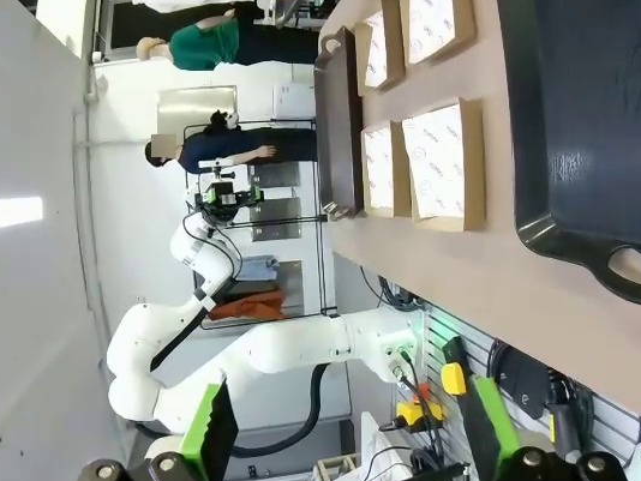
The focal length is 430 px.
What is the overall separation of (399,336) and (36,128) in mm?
3112

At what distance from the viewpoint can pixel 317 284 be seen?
15.235ft

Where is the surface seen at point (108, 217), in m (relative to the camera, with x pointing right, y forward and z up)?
(-2.134, 4.034, 0.252)

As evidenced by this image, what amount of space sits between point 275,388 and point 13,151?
138.06 inches

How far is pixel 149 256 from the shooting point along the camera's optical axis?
4.188 m

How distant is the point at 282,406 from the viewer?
181.25 inches

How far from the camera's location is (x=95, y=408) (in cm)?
330.2

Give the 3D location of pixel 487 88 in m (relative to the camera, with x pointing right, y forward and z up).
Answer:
(0.175, 0.419, 0.164)

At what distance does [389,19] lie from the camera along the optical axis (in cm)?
59.4

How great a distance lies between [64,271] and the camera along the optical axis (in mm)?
3136

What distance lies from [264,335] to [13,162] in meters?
2.510

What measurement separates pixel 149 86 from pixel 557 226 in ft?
14.370

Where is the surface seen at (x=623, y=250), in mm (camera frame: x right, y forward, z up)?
(217, 259, -4)

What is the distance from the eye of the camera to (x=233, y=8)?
8.362ft

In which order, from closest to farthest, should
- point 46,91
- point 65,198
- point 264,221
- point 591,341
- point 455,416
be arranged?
point 591,341
point 455,416
point 46,91
point 65,198
point 264,221

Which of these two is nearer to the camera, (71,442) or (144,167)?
(71,442)

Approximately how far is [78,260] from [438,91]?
3.798m

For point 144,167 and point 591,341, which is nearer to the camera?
point 591,341

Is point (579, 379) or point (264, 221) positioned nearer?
point (579, 379)

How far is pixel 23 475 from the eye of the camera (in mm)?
1821

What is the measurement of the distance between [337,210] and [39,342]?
103.26 inches

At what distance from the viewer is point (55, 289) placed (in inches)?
115.34

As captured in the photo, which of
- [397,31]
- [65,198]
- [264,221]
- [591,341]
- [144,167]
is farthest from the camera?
[264,221]
